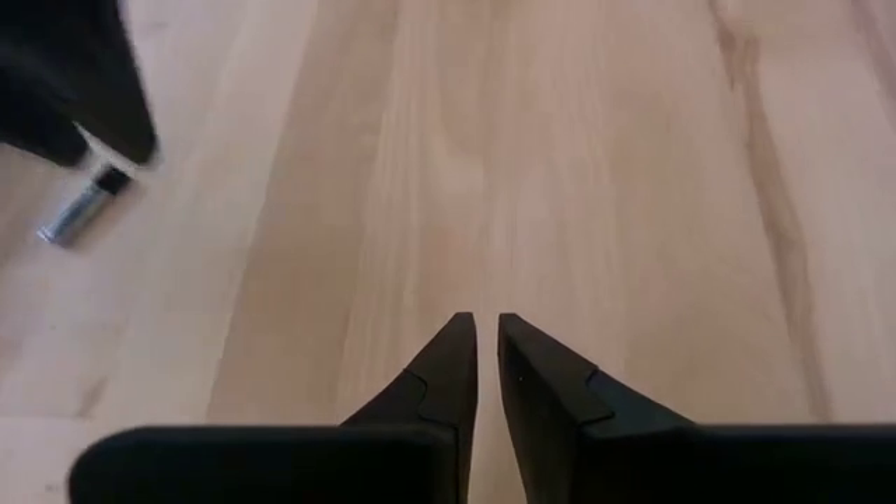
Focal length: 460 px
Distance of the small dark battery from the gripper fingertips? I need it in inches. Just the number.
=> 8.6
